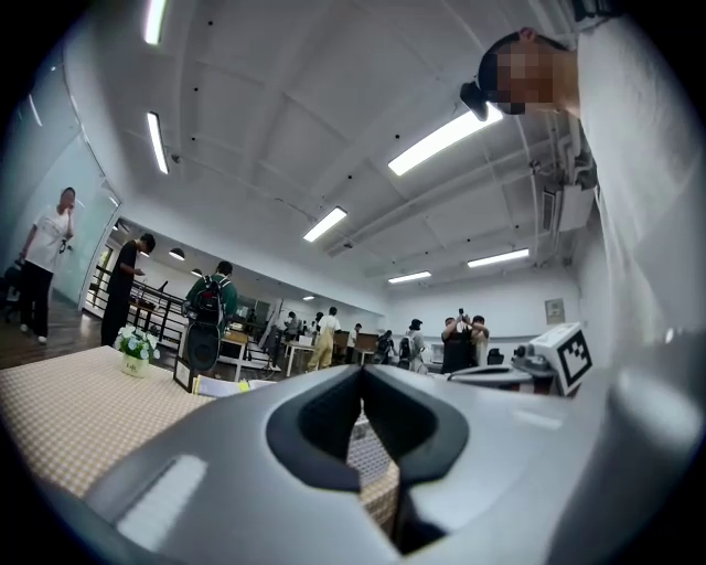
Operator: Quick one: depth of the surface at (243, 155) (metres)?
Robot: 2.193 metres
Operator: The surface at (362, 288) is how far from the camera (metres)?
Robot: 5.312 metres
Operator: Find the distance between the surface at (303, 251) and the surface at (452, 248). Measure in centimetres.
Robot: 372.5 centimetres
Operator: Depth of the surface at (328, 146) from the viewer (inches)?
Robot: 82.7 inches
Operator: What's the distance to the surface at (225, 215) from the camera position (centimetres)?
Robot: 307.6 centimetres
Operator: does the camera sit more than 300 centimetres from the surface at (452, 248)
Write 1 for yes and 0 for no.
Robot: 1
